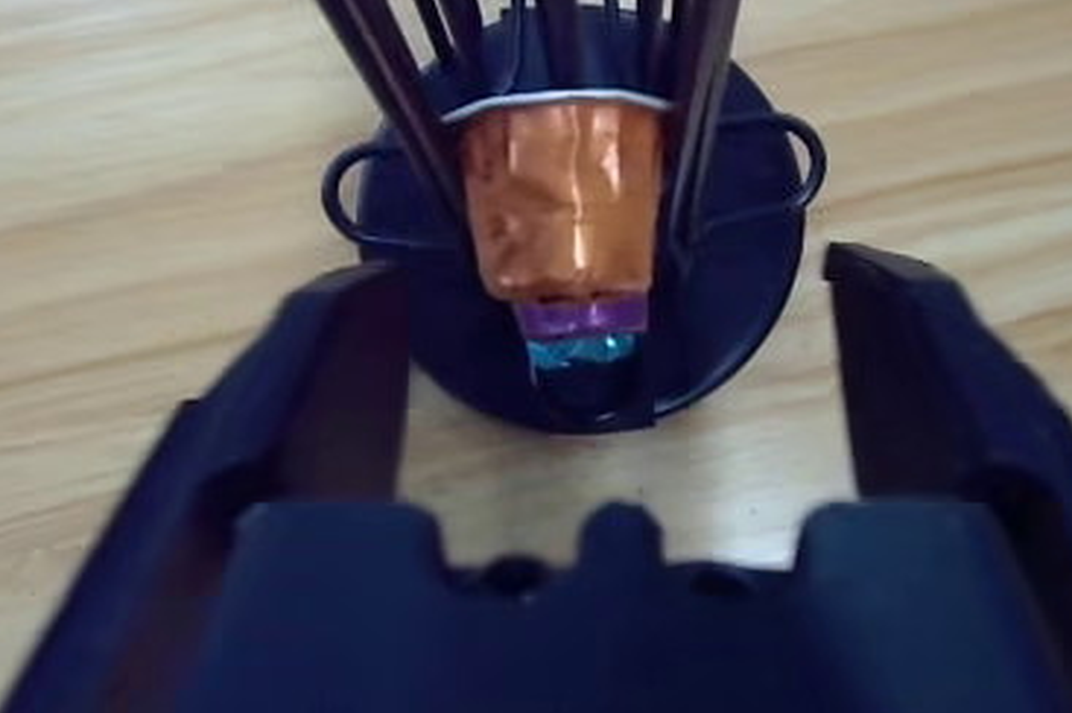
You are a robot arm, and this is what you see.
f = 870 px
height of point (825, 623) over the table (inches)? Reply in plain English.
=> Its height is 6.1 inches.
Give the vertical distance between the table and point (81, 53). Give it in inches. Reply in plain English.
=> Its height is 0.0 inches.
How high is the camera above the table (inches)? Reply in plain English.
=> The camera is at 8.3 inches.
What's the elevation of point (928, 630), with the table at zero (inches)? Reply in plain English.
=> It's 6.1 inches up.
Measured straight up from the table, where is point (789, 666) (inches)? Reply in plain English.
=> It's 6.2 inches up.
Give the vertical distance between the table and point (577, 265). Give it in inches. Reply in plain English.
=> It's 4.2 inches up.
